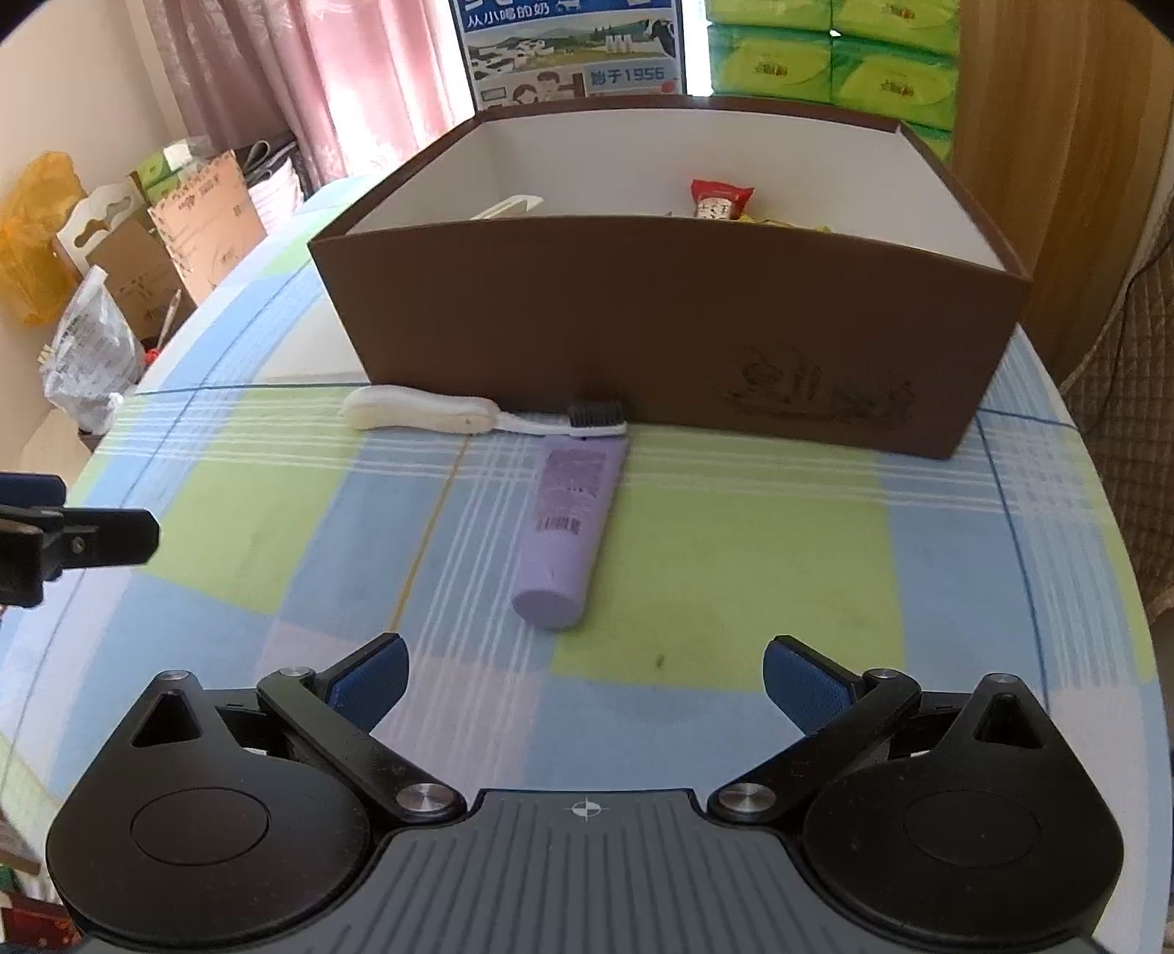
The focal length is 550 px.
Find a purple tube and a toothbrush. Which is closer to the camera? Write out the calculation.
Purple tube: at (565, 529), depth ≈ 22.6 cm
Toothbrush: at (469, 414), depth ≈ 29.1 cm
Compare the depths: 22.6 < 29.1
Closer: purple tube
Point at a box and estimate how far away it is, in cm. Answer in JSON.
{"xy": [660, 323], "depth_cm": 23.2}
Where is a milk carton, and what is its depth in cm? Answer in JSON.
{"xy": [577, 52], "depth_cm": 40.5}
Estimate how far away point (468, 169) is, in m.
0.367
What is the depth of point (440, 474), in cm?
28.8
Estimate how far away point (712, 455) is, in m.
0.272
